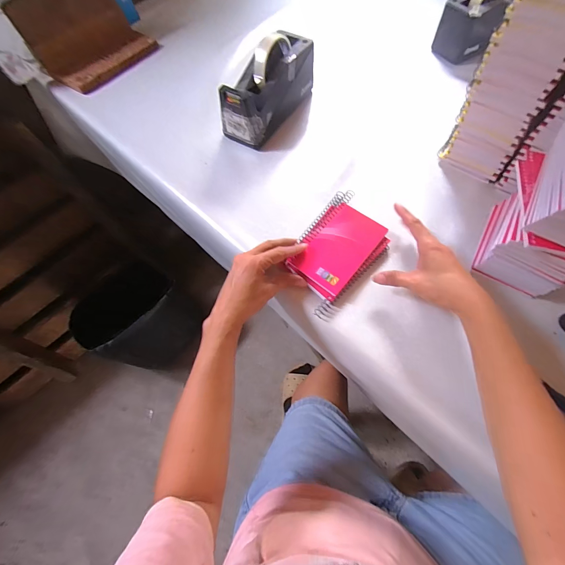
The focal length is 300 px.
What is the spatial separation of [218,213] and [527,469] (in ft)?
1.496

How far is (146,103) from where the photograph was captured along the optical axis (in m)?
0.571

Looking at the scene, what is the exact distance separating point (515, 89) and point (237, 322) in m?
0.444

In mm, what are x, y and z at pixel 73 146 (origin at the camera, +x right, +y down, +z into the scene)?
(-577, -384, 860)

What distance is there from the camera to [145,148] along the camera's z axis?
0.521m

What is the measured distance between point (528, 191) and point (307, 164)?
31.3 centimetres

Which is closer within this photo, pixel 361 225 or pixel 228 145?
pixel 361 225

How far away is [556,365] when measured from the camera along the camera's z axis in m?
0.347

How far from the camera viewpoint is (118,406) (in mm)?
1166

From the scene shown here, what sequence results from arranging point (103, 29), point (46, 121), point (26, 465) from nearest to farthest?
point (103, 29)
point (46, 121)
point (26, 465)

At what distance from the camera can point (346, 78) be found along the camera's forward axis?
0.617 metres

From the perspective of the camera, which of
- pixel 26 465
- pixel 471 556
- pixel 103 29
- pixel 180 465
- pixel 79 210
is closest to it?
pixel 180 465

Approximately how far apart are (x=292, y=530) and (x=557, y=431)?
0.306m

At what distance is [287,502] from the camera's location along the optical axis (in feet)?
1.382

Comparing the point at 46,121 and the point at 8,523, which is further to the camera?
the point at 8,523

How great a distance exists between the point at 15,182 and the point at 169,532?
3.184 ft

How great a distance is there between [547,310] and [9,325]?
4.268ft

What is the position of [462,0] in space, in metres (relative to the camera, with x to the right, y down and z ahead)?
(0.345, -0.540, 0.521)

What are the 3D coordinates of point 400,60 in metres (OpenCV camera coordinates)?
(0.256, -0.480, 0.605)

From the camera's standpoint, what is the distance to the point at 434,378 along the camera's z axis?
13.85 inches

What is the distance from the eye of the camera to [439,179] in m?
0.469

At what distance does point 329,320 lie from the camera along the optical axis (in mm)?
391

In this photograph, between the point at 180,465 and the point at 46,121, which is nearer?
the point at 180,465
